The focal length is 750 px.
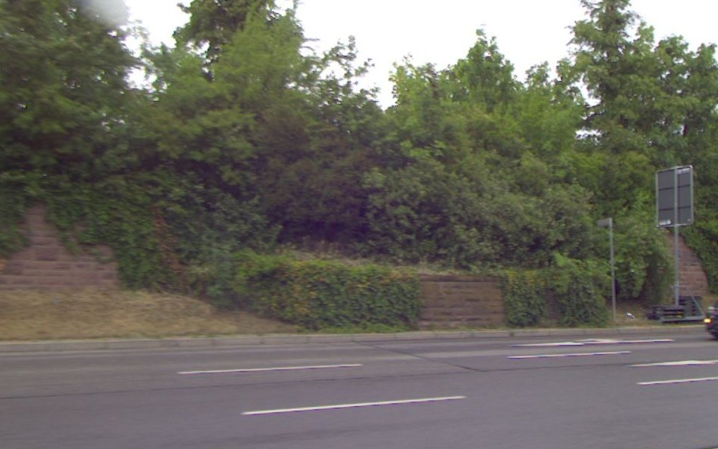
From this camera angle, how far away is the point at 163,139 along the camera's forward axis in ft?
57.4

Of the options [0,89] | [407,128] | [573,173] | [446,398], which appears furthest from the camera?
[573,173]

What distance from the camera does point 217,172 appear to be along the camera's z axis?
18050 mm

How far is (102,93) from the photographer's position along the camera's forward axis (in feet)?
55.5

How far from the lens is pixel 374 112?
2042cm

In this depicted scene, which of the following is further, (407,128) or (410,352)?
(407,128)

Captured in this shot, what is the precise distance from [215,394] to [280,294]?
23.4ft

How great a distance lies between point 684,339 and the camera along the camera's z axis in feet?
56.7

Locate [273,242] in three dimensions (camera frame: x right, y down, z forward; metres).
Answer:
(-2.08, 0.42, 18.36)

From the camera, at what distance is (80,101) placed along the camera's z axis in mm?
16449

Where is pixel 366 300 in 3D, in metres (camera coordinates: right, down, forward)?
(0.18, 1.65, 16.84)

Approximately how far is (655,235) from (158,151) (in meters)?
14.6

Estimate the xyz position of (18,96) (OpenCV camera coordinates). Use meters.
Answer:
(-6.88, -2.47, 15.38)

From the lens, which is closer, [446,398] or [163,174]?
[446,398]

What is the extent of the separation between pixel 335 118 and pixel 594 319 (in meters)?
8.47

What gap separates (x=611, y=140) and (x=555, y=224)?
584cm

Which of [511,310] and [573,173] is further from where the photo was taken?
[573,173]

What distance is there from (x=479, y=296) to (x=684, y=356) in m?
5.39

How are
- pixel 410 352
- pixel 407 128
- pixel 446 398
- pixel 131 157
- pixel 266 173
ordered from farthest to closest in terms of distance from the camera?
1. pixel 407 128
2. pixel 266 173
3. pixel 131 157
4. pixel 410 352
5. pixel 446 398

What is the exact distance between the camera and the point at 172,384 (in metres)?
9.73

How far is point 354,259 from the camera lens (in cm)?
1794

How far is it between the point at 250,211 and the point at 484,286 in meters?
6.03

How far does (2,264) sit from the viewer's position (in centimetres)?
1554
